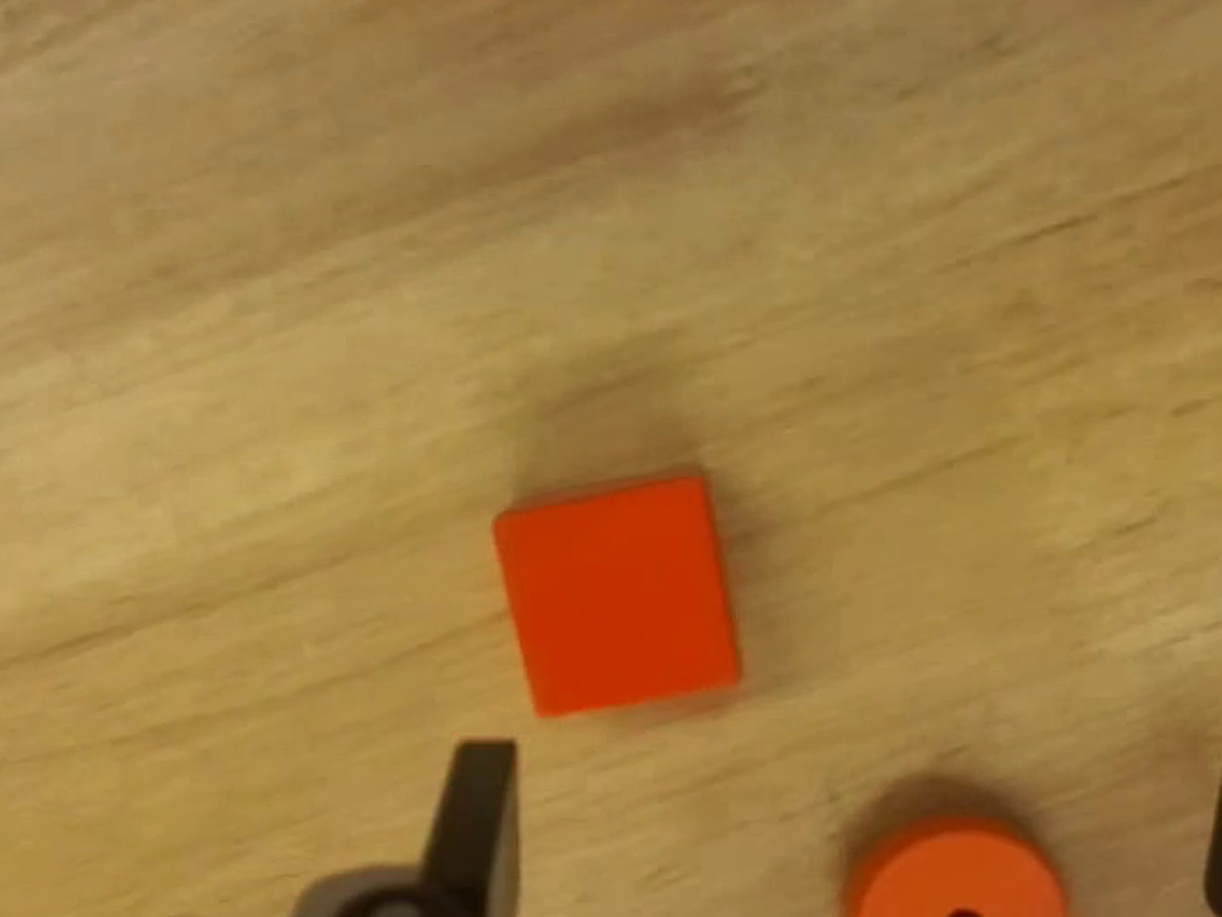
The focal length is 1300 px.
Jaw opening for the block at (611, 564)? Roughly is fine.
Looks like 0.03 metres.
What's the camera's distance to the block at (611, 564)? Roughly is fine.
I'd estimate 0.19 metres.
